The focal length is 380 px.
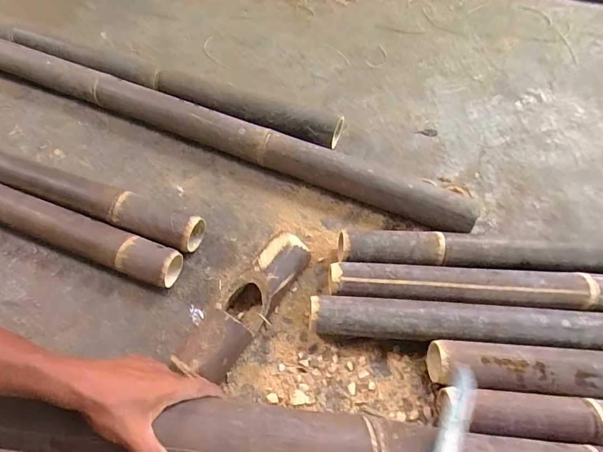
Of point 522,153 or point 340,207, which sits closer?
point 340,207

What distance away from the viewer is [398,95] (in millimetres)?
939

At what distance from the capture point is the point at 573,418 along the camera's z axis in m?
0.529

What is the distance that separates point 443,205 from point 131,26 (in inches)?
43.77

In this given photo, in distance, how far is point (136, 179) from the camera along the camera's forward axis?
0.812m

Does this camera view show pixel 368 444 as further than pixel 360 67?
No

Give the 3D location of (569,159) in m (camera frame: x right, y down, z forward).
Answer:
(0.549, -0.137, 0.856)

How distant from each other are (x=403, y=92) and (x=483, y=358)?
62.7cm

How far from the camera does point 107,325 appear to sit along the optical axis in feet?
2.026

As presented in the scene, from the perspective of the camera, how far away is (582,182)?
818 mm

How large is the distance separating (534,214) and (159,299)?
2.364 ft

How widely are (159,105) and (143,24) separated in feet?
1.541

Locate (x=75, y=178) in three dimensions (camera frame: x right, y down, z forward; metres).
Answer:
(-0.442, -0.093, 0.707)

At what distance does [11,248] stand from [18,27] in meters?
0.655

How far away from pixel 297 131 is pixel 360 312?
0.435 metres

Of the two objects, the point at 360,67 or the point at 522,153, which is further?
the point at 360,67

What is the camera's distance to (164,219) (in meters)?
0.655

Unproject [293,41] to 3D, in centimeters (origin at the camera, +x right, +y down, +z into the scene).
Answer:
(-2.7, -52.4, 108.9)

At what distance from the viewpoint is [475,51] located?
41.75 inches

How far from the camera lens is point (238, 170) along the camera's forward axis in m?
0.816

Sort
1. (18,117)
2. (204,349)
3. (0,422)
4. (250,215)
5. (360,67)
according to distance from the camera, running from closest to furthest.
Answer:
(0,422) < (204,349) < (250,215) < (18,117) < (360,67)

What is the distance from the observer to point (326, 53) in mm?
1075

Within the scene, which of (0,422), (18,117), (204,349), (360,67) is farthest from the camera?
(360,67)
